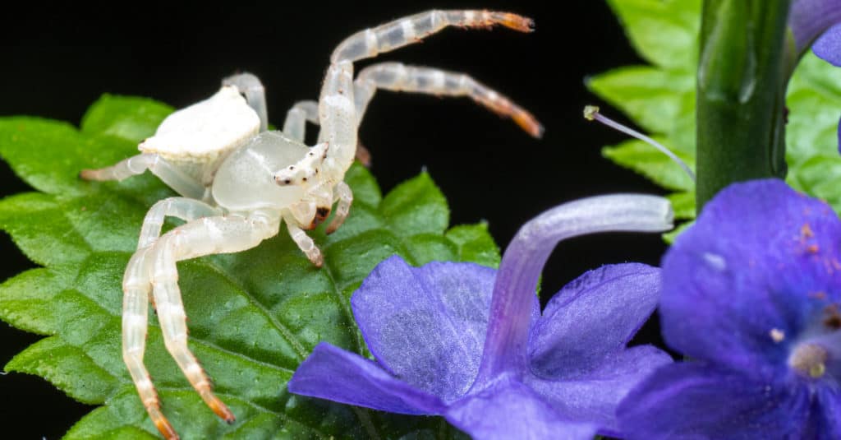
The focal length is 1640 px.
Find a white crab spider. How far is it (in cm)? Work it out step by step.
Position in the image: (267, 176)
Edges: (126, 301), (485, 11)
Size in pixels = sqrt((485 - 126)**2 + (301 - 11)**2) = 461 px
Physical size ~ 1.3 cm
Distance from the camera = focal length * physical size / size in pixels = 1640 * 1.3 / 461 = 4.6 cm
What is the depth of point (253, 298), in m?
0.040
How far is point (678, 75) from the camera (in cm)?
5.2
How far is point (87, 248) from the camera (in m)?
0.041
